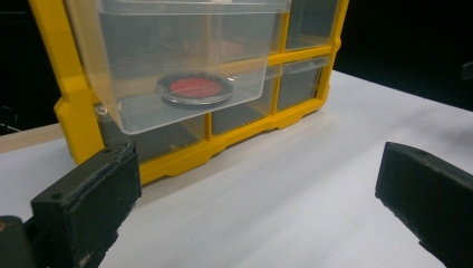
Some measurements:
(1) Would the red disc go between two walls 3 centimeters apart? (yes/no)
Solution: Yes
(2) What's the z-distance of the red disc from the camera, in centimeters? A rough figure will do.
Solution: 16 centimeters
